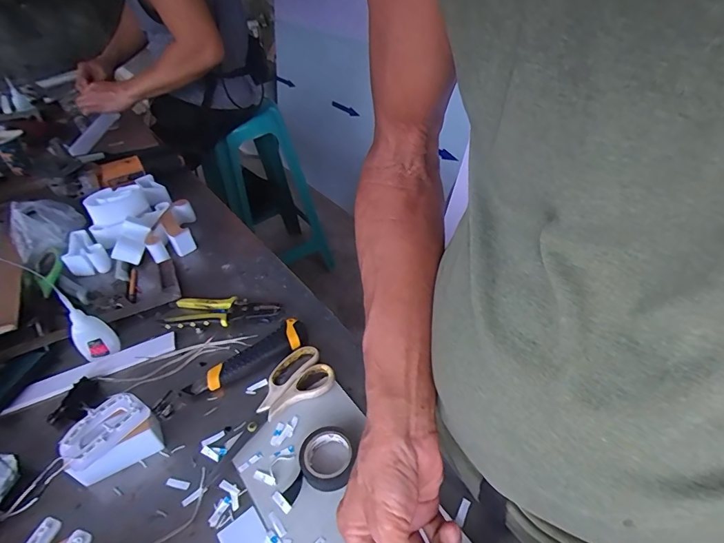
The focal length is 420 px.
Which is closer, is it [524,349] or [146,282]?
[524,349]

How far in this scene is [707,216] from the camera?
0.545 feet

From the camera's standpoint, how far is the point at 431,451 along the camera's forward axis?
316 mm

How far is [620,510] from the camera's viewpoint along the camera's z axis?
22.1 cm

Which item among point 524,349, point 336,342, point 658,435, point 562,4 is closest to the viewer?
point 562,4

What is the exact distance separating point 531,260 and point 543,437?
0.335ft

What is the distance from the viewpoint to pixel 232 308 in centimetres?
60.6

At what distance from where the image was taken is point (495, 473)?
28.5 cm

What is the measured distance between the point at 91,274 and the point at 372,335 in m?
0.598

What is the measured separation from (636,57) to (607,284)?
0.113m

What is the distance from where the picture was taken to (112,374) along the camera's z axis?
544mm

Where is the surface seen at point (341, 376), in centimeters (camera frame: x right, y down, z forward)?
(-2.5, 12.9, 51.8)

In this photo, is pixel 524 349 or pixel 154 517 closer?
pixel 524 349

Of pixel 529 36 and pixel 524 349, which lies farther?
pixel 524 349

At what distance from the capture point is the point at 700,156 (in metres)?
0.152

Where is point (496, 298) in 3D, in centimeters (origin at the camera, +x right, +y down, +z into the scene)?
(8.3, 1.7, 26.2)

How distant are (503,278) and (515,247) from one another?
0.021m

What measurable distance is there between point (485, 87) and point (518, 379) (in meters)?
0.165

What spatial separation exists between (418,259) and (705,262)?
0.216 meters

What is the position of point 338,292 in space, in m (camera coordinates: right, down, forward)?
(-0.094, 0.086, 1.724)

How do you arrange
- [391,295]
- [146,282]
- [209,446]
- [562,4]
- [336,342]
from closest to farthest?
[562,4]
[391,295]
[209,446]
[336,342]
[146,282]

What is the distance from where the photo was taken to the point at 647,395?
0.206 m

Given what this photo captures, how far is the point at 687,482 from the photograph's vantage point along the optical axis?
20.3 centimetres
